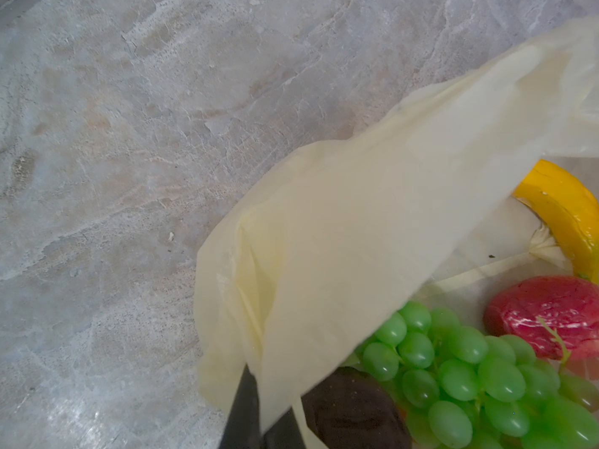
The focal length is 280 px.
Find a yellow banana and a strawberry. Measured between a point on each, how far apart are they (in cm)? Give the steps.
Yellow banana: pixel (550, 191), depth ~ 20.4 cm
Strawberry: pixel (572, 306), depth ~ 16.7 cm
Offset across the image ~ 6.9 cm
Depth offset = 20.4 - 16.7 = 3.7 cm
Straight-line distance = sqrt(offset across the image**2 + depth offset**2) = sqrt(6.9**2 + 3.7**2) = 7.8 cm
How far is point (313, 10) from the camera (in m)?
0.234
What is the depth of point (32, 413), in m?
0.142
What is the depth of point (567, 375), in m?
0.146
